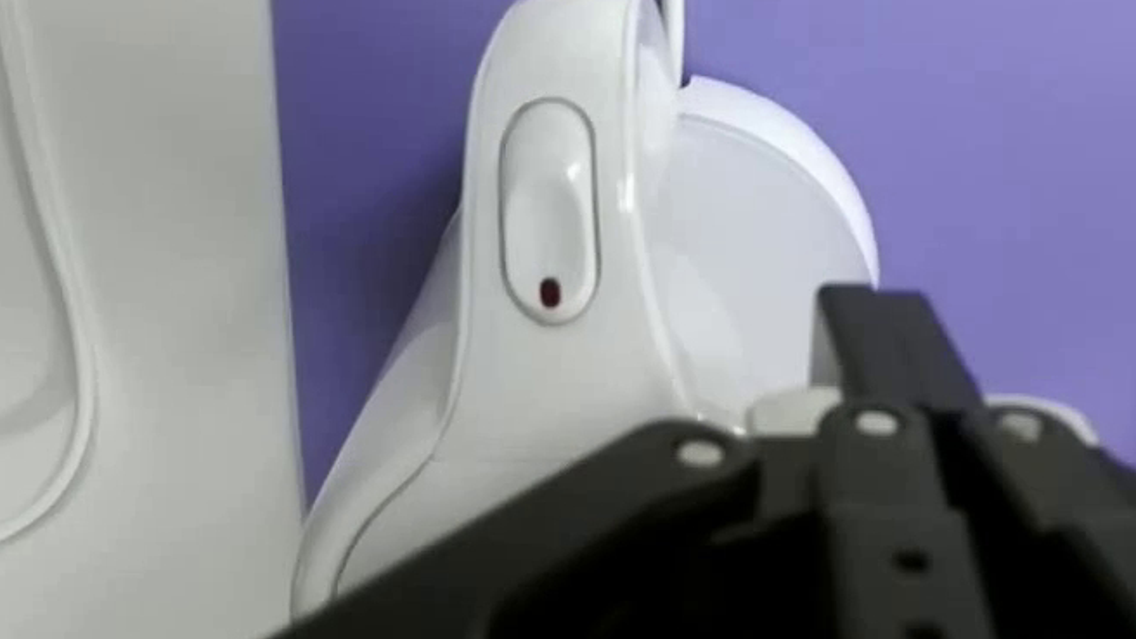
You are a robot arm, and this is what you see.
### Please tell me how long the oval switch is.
approximately 1.6 inches

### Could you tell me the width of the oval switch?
approximately 0.7 inches

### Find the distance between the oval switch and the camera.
approximately 8.6 inches

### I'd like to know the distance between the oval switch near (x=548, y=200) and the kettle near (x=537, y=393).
approximately 1.4 inches

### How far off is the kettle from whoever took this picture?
approximately 8.8 inches

